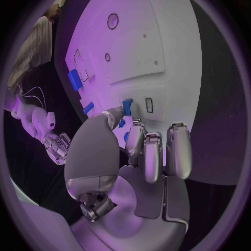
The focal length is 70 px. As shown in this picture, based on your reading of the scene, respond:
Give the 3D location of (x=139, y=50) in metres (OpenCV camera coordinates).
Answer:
(0.018, -0.082, 0.076)

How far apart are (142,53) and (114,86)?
82 mm

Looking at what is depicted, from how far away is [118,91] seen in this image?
0.141m

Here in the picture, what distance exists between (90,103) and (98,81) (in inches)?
3.10

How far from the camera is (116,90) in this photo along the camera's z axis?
143 millimetres

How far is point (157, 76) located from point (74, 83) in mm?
232

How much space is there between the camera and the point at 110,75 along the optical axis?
0.125m

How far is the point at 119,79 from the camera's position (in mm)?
119

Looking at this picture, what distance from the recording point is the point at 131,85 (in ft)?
0.394

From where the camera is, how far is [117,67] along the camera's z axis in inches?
4.20

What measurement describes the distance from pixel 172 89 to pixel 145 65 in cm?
4.7

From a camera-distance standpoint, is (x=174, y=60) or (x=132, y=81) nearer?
(x=174, y=60)

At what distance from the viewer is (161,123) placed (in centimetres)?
13.2

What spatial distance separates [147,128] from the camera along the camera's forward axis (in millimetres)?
160

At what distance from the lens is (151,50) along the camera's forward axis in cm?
6.9

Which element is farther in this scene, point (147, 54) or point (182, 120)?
point (182, 120)

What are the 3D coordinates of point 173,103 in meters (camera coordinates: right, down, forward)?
(0.076, -0.028, 0.097)

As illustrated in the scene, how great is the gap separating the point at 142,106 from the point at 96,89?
5.32 inches

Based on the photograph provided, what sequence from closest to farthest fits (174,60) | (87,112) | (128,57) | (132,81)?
1. (174,60)
2. (128,57)
3. (132,81)
4. (87,112)

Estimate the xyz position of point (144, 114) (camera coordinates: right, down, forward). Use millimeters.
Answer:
(36, -17, 136)

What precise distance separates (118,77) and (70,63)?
21.3cm

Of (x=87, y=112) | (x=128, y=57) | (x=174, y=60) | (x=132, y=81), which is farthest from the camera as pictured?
(x=87, y=112)
